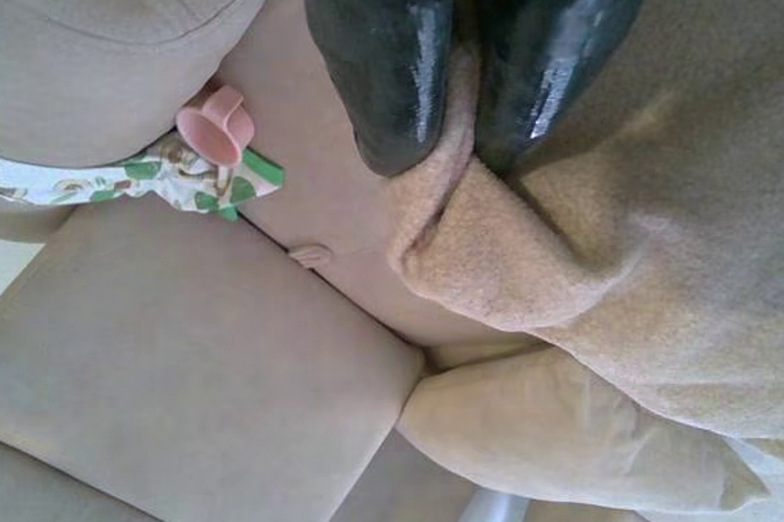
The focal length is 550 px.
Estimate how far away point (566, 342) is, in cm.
12.1
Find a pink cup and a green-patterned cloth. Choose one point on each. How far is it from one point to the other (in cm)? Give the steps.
Pink cup: at (219, 126), depth ≈ 50.2 cm
Green-patterned cloth: at (110, 178), depth ≈ 56.0 cm
Difference across the image ≈ 13.7 cm
Depth difference = 56.0 − 50.2 = 5.8 cm
Distance = √(difference across the image² + depth difference²) = √(13.7² + 5.8²) = 14.9 cm
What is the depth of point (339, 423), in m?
0.855
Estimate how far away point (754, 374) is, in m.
0.116
